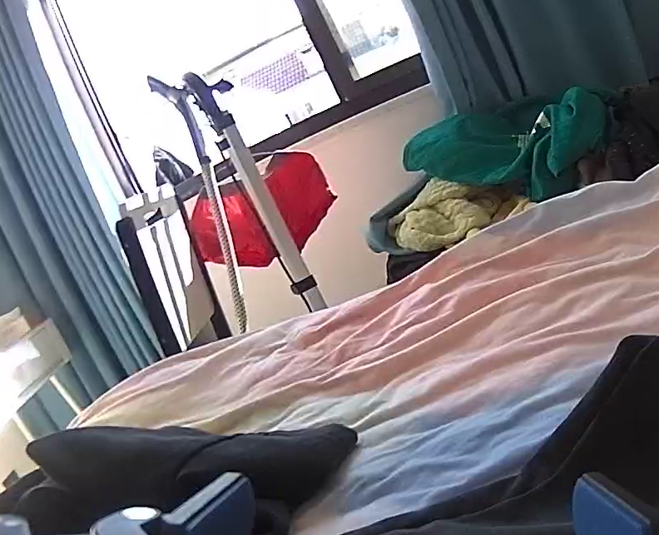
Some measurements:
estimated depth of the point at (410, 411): 22 inches
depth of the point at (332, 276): 85 inches
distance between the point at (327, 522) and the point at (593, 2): 72 inches
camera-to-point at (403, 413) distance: 22 inches
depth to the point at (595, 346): 20 inches
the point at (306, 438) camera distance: 20 inches
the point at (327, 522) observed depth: 17 inches
